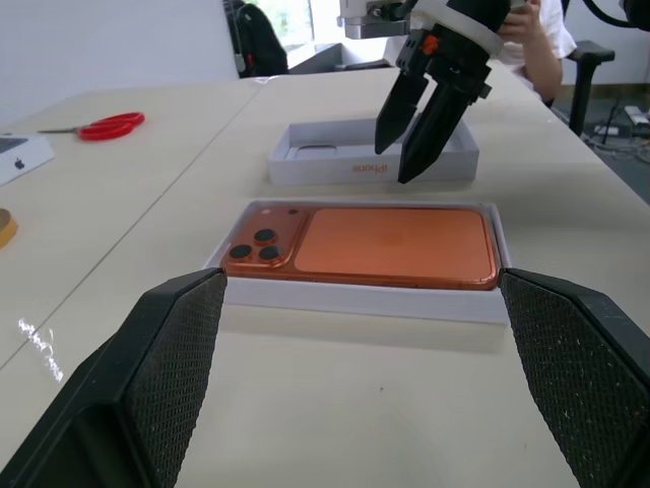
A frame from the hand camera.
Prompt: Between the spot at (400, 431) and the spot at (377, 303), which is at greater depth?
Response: That would be the spot at (377, 303).

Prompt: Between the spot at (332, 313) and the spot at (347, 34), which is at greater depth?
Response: That would be the spot at (347, 34).

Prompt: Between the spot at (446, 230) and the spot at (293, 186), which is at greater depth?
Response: That would be the spot at (293, 186).

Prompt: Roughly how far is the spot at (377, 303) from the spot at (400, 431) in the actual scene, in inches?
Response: Straight line: 2.8 in.

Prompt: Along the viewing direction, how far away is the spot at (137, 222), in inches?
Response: Approximately 13.4 in.

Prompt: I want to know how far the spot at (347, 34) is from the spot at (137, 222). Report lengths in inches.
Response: Around 8.9 in.

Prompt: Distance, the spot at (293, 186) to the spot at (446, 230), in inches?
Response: That's roughly 6.4 in.

